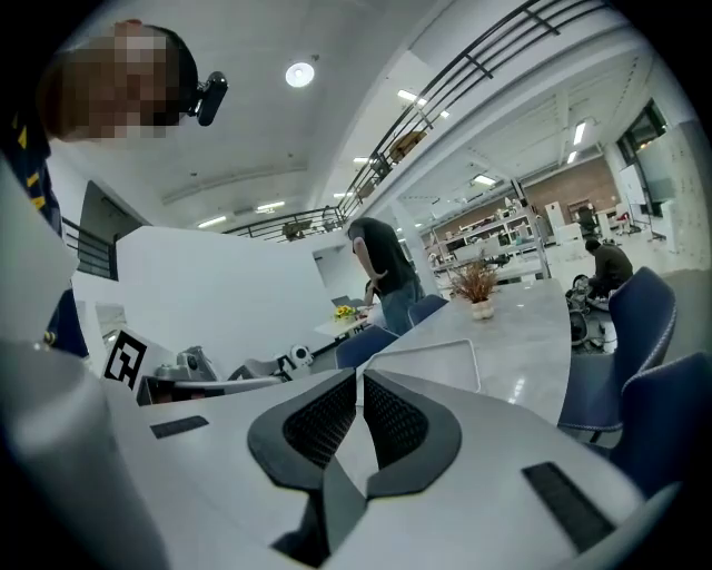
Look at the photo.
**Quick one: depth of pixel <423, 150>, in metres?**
2.100

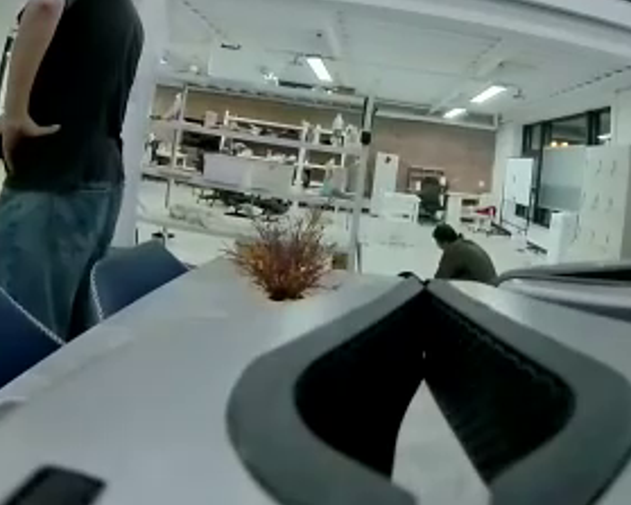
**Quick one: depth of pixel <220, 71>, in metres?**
2.509

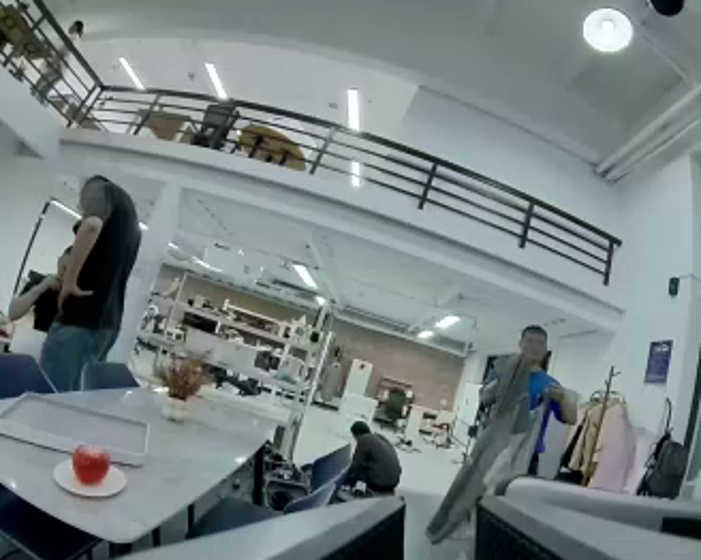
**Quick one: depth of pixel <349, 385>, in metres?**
6.203

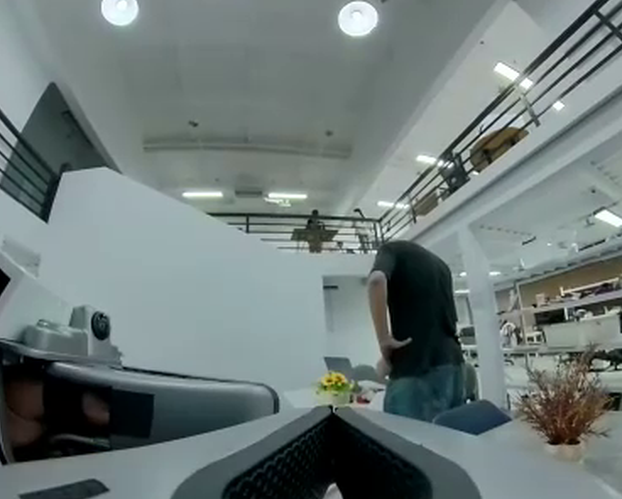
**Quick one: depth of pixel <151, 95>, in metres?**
4.472

